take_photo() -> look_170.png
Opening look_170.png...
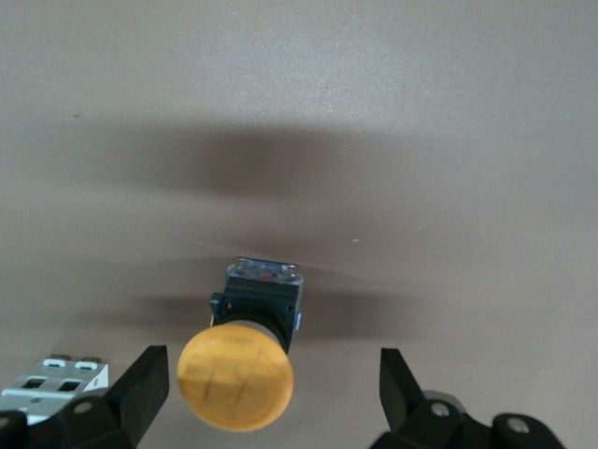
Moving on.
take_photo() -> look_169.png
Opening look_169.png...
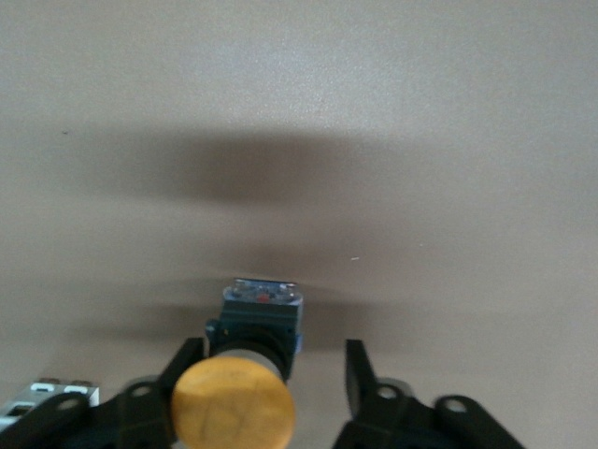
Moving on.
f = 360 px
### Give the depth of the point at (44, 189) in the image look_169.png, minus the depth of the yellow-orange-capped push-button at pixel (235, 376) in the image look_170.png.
0.052 meters.

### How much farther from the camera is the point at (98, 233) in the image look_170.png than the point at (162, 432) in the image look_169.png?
0.091 meters.

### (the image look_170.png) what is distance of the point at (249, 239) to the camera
About 0.184 meters.

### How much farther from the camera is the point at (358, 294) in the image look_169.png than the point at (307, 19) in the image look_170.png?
0.025 meters.

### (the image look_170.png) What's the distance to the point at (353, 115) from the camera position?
About 0.169 meters.

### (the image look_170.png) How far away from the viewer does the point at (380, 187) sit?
About 0.179 meters.

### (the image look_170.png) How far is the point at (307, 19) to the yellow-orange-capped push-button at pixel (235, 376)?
About 0.147 meters.

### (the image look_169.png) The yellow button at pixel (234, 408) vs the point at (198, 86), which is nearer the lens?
The yellow button at pixel (234, 408).

